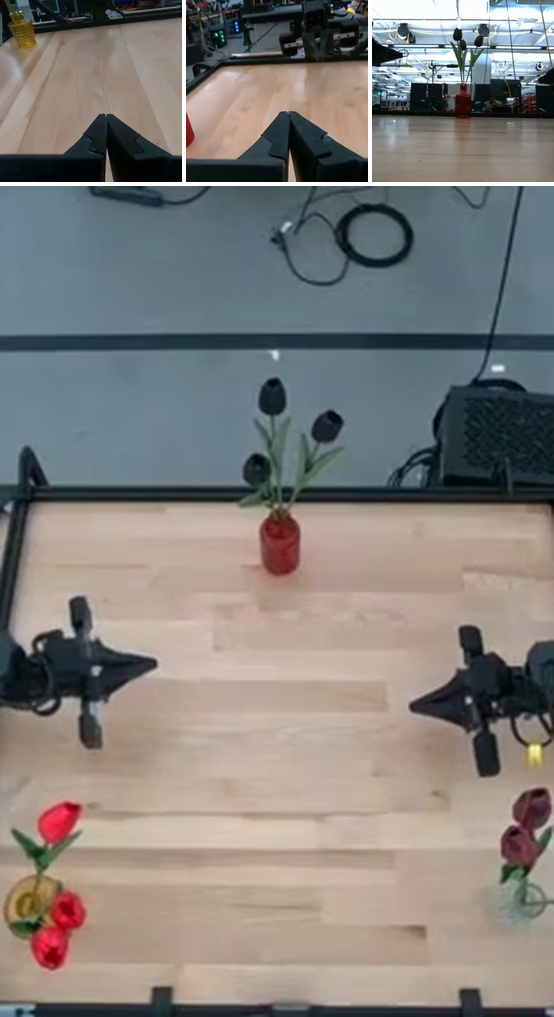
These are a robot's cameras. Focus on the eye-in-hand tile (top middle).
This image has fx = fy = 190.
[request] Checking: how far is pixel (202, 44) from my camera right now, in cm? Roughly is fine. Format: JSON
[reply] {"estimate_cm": 438}
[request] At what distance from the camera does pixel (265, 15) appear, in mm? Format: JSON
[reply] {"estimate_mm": 1240}
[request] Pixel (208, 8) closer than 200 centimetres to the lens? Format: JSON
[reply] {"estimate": false}
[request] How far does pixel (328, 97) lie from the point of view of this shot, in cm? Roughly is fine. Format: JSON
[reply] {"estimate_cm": 45}
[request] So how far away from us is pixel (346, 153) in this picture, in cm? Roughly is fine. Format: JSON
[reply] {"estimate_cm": 6}
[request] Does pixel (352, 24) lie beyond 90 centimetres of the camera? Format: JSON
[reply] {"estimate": false}
